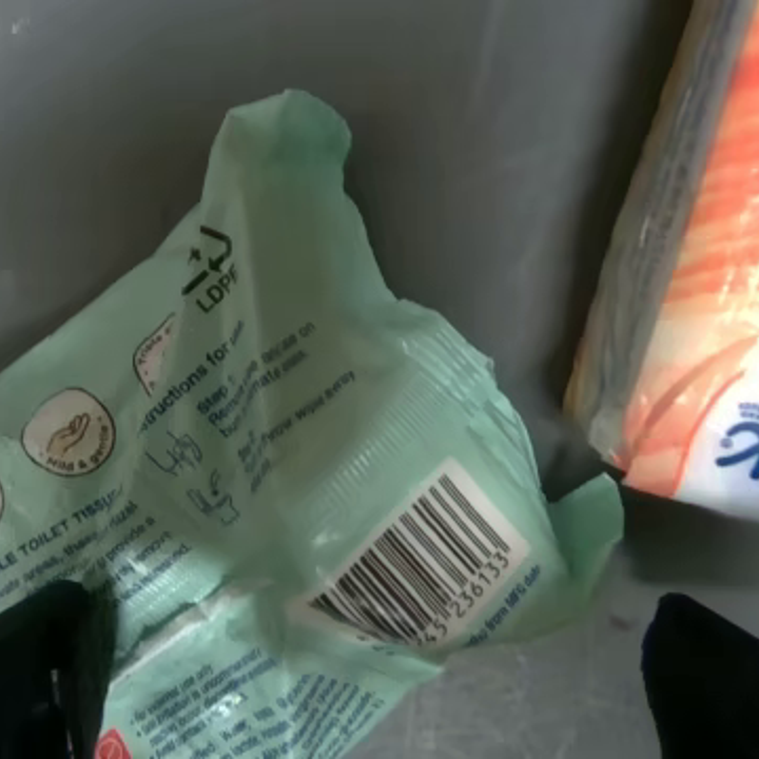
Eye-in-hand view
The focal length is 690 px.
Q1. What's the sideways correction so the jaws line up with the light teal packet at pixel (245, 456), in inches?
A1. left 0.6 inches

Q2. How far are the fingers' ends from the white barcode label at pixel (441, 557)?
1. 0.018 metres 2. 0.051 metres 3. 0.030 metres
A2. 1

